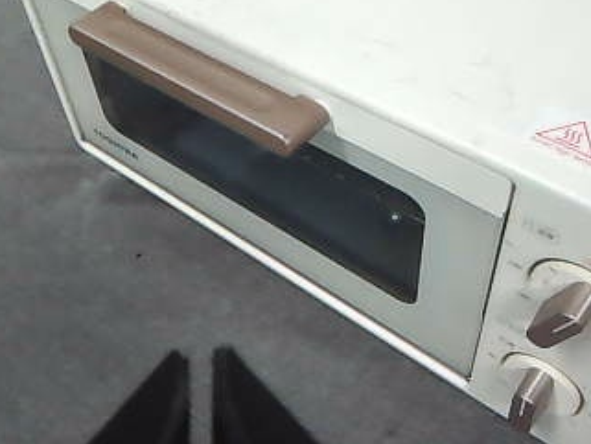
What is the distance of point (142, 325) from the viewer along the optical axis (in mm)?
512

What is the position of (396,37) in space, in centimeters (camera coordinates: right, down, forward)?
(4.3, -7.8, 35.5)

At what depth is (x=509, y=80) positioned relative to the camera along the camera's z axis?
33.5 cm

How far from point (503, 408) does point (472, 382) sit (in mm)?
18

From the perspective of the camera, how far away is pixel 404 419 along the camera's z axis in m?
0.470

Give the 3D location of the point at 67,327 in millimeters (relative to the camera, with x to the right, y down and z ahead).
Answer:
(-143, 66, 513)

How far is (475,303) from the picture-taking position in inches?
15.20

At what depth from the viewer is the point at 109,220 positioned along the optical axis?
562 millimetres

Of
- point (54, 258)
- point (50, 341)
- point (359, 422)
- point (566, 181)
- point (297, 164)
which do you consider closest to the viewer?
point (566, 181)

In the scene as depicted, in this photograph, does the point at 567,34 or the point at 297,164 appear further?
the point at 297,164

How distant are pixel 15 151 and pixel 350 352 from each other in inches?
11.60

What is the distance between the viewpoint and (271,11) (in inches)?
14.56

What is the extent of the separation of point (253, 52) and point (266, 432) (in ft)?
0.917

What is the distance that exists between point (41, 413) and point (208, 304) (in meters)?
0.119

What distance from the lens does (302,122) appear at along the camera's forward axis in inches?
13.65

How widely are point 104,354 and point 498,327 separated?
0.238m

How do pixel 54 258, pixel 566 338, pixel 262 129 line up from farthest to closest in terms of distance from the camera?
pixel 54 258, pixel 262 129, pixel 566 338

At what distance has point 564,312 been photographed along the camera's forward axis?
319mm

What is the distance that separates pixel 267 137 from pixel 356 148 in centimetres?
4.0

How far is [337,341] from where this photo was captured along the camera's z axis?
500 mm

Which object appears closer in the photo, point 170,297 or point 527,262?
point 527,262

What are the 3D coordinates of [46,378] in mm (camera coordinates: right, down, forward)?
(-149, 95, 492)

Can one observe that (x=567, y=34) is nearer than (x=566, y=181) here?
No
